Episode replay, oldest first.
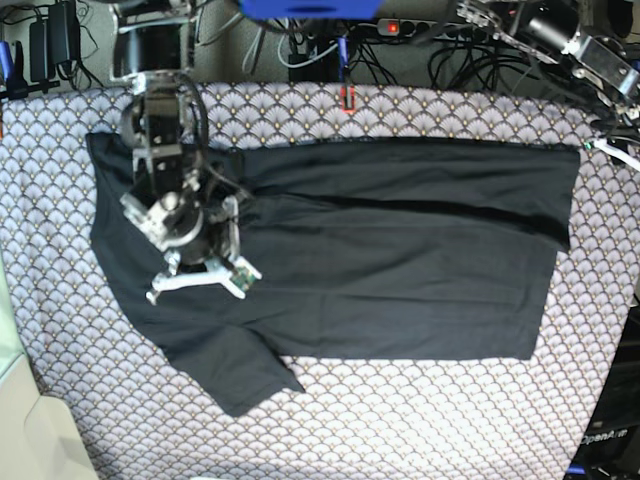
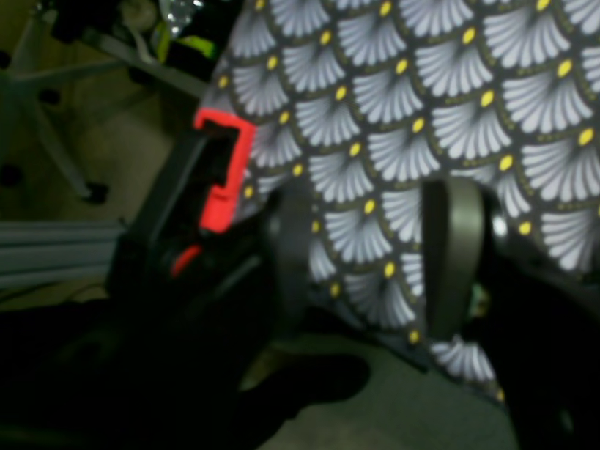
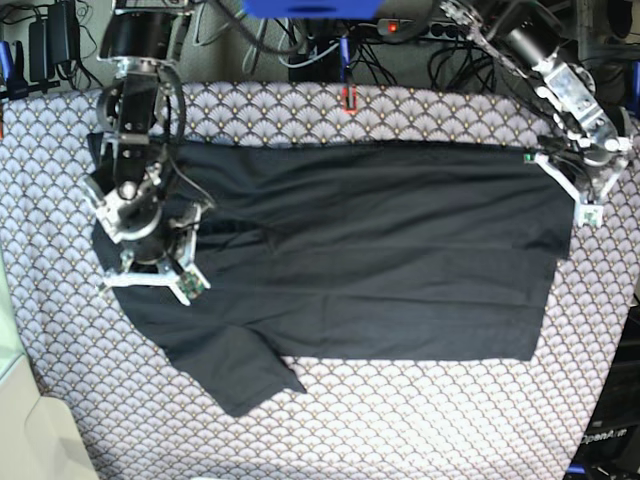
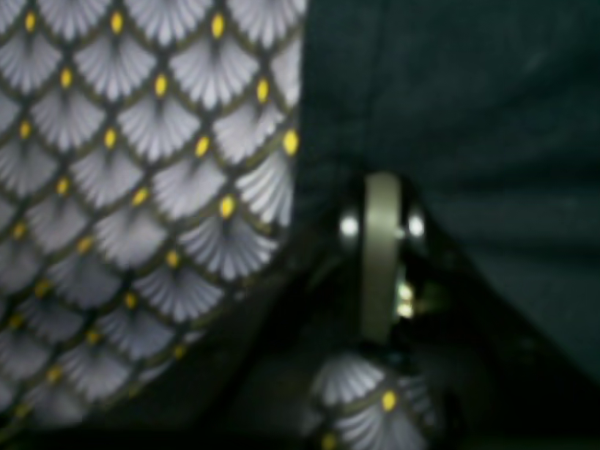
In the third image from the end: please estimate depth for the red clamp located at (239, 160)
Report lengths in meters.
0.197 m
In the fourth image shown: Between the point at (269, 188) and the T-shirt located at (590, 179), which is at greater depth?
The point at (269, 188)
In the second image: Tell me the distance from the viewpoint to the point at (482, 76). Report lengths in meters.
0.149 m
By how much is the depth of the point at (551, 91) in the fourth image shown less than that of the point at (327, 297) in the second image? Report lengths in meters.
0.085 m
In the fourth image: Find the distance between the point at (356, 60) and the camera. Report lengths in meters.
0.113 m
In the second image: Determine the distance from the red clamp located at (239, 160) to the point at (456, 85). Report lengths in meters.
0.104 m
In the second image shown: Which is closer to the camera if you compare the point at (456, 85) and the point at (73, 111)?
The point at (456, 85)
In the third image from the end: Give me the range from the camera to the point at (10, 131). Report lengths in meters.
1.592 m
